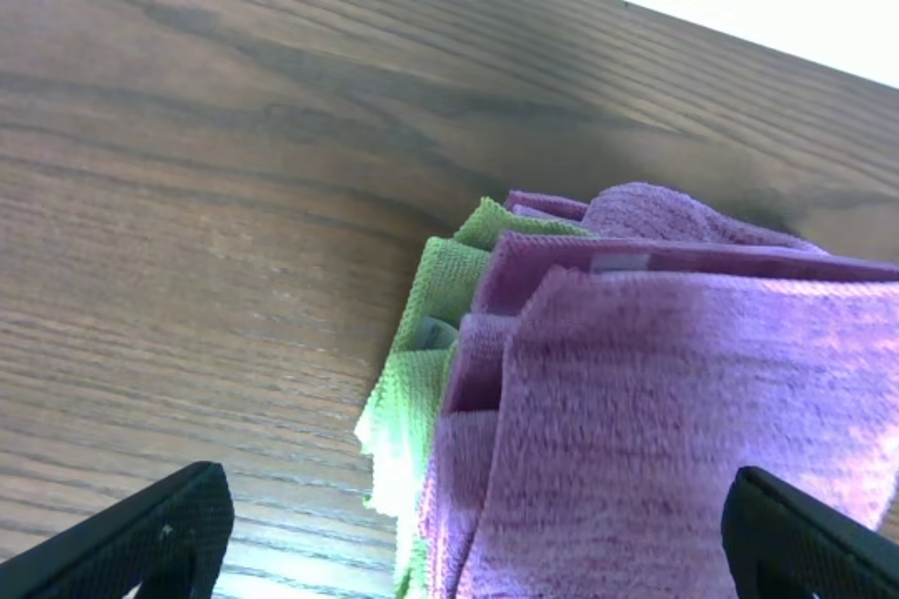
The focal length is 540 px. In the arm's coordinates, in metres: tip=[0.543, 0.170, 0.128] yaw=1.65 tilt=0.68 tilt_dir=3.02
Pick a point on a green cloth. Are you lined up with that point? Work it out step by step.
Green cloth: at (395, 425)
Where the gripper would land, going straight down: (435, 462)
Offset right in the picture ≈ -0.011 m
Offset up in the picture ≈ 0.010 m
Picture right, in the arm's axes = (cos(yaw), sin(yaw)) = (cos(1.65), sin(1.65)) = (-0.079, 0.997)
Picture up, in the arm's axes = (-sin(yaw), cos(yaw)) = (-0.997, -0.079)
Move = offset right × picture right + offset up × picture up = -0.011 × (-0.079, 0.997) + 0.010 × (-0.997, -0.079) = (-0.009, -0.012) m
Target = tip + move = (0.543, 0.170) + (-0.009, -0.012) = (0.534, 0.158) m
Length of the move = √((-0.009)² + (-0.012)²) = 0.015 m
Lined up (within 0.02 m)? 0.015 < 0.02, so yes
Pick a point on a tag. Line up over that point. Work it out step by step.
Tag: at (437, 333)
Where the gripper would land, going straight down: (435, 462)
Offset right in the picture ≈ 0.001 m
Offset up in the picture ≈ 0.040 m
Picture right, in the arm's axes = (cos(yaw), sin(yaw)) = (cos(1.65), sin(1.65)) = (-0.079, 0.997)
Picture up, in the arm's axes = (-sin(yaw), cos(yaw)) = (-0.997, -0.079)
Move = offset right × picture right + offset up × picture up = 0.001 × (-0.079, 0.997) + 0.040 × (-0.997, -0.079) = (-0.040, -0.002) m
Target = tip + move = (0.543, 0.170) + (-0.040, -0.002) = (0.503, 0.168) m
Length of the move = √((-0.040)² + (-0.002)²) = 0.040 m
Lined up to begin with (within 0.02 m)? 0.040 ≥ 0.02, so no
